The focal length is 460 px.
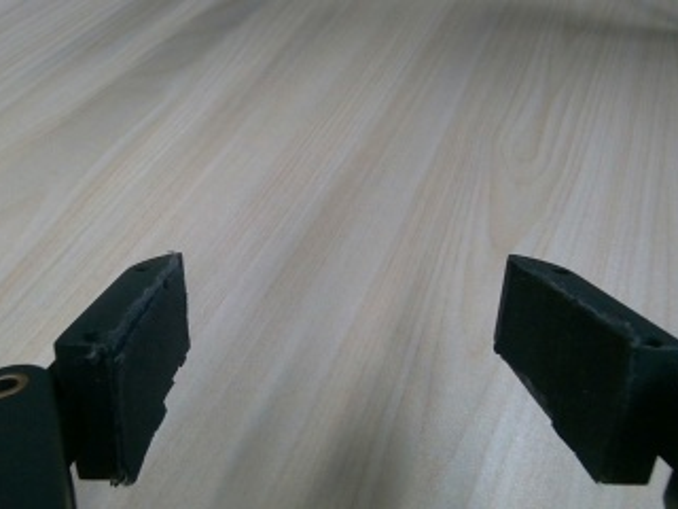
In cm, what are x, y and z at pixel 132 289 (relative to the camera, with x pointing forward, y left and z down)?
(7.6, 3.5, 0.6)

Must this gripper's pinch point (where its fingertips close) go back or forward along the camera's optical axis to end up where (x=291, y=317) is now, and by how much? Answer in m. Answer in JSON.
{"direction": "forward", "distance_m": 0.038}

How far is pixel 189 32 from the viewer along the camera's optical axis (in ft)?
0.782

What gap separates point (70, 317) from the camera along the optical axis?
0.466 ft

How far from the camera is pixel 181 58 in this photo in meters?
0.226

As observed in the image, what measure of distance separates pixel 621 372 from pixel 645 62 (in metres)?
0.252

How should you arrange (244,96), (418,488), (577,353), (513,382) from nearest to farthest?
(577,353) < (418,488) < (513,382) < (244,96)

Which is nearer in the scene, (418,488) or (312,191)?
(418,488)

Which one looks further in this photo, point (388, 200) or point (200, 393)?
point (388, 200)

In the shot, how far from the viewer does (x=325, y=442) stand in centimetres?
13.0

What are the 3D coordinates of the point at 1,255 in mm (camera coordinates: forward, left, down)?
(152, 120, 0)

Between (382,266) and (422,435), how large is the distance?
0.058 metres

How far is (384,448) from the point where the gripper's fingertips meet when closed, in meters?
0.053

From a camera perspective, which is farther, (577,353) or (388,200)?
(388,200)

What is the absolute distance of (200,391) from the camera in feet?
0.438

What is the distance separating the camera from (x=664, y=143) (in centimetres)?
21.9

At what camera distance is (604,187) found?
20.0 cm

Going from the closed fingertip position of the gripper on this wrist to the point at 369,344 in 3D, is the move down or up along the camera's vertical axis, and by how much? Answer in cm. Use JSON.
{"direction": "down", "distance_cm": 2.2}

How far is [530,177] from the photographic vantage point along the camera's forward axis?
199 millimetres

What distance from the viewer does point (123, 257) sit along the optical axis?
0.515 feet

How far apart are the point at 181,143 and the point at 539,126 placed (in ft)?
0.532

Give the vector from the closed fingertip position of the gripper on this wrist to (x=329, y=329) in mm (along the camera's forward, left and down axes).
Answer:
(37, 5, 18)

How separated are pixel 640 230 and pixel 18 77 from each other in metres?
0.283

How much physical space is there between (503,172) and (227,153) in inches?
4.58

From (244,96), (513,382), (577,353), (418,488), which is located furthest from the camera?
(244,96)

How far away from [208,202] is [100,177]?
0.153 feet

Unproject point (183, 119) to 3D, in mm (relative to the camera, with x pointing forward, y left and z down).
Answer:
(200, 70, -60)
